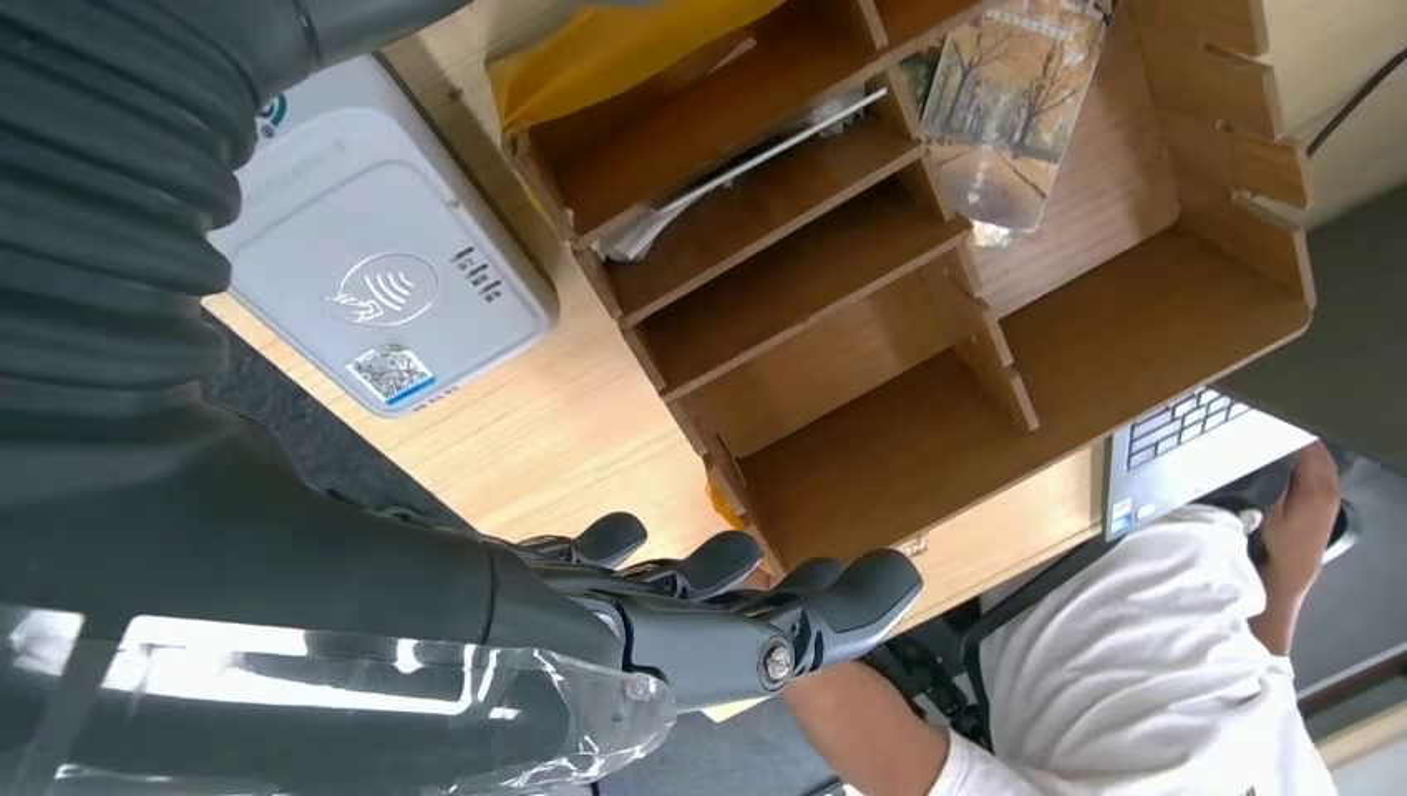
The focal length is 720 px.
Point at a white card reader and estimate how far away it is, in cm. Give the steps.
Position in the image: (385, 274)
Edge pixels: (269, 322), (463, 178)
Size in pixels = sqrt((463 - 269)**2 + (322 - 178)**2) = 242 px
Actual size ~ 8.3 cm
Depth = focal length * actual size / size in pixels = 720 * 8.3 / 242 = 24.7 cm
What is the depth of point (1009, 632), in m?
0.790
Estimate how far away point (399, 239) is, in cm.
23.4
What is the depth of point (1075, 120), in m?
0.238
